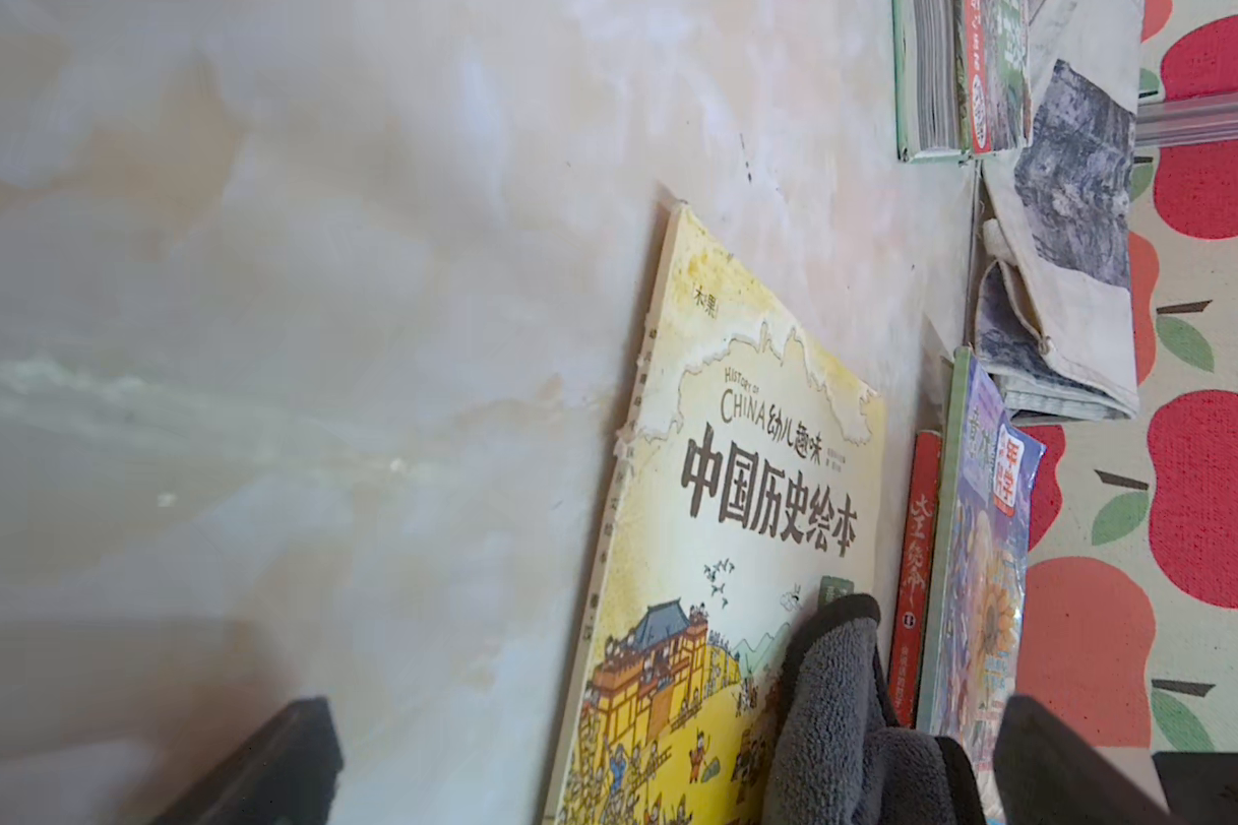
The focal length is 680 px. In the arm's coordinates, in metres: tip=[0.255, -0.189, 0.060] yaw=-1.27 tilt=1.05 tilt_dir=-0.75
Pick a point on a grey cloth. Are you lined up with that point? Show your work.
Grey cloth: at (851, 798)
Spot straight below the gripper: (440, 638)
Error right in the picture ≈ 0.126 m
Error up in the picture ≈ -0.085 m
Picture right, in the arm's axes = (cos(yaw), sin(yaw)) = (cos(-1.27), sin(-1.27)) = (0.296, -0.955)
Picture up, in the arm's axes = (-sin(yaw), cos(yaw)) = (0.955, 0.296)
Move = error right · picture right + error up · picture up = 0.126 · (0.296, -0.955) + (-0.085) · (0.955, 0.296) = (-0.044, -0.145) m
New position = tip + move = (0.255, -0.189) + (-0.044, -0.145) = (0.211, -0.334) m
Length of the move = √((-0.044)² + (-0.145)²) = 0.152 m
Lined up (within 0.02 m)? 0.152 ≥ 0.02, so no
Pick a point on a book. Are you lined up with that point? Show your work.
Book: at (742, 510)
Spot straight below the gripper: (440, 638)
Error right in the picture ≈ 0.114 m
Error up in the picture ≈ -0.003 m
Picture right, in the arm's axes = (cos(yaw), sin(yaw)) = (cos(-1.27), sin(-1.27)) = (0.296, -0.955)
Picture up, in the arm's axes = (-sin(yaw), cos(yaw)) = (0.955, 0.296)
Move = error right · picture right + error up · picture up = 0.114 · (0.296, -0.955) + (-0.003) · (0.955, 0.296) = (0.031, -0.110) m
New position = tip + move = (0.255, -0.189) + (0.031, -0.110) = (0.286, -0.299) m
Length of the move = √(0.031² + (-0.110)²) = 0.114 m
Lined up (within 0.02 m)? 0.114 ≥ 0.02, so no
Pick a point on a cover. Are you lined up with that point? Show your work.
Cover: at (993, 459)
Spot straight below the gripper: (440, 638)
Error right in the picture ≈ 0.413 m
Error up in the picture ≈ -0.033 m, after correcting for the viewing angle (in raw pixels, the point is above the landing spot)
Picture right, in the arm's axes = (cos(yaw), sin(yaw)) = (cos(-1.27), sin(-1.27)) = (0.296, -0.955)
Picture up, in the arm's axes = (-sin(yaw), cos(yaw)) = (0.955, 0.296)
Move = error right · picture right + error up · picture up = 0.413 · (0.296, -0.955) + (-0.033) · (0.955, 0.296) = (0.091, -0.404) m
New position = tip + move = (0.255, -0.189) + (0.091, -0.404) = (0.346, -0.593) m
Length of the move = √(0.091² + (-0.404)²) = 0.414 m
Lined up (within 0.02 m)? 0.414 ≥ 0.02, so no
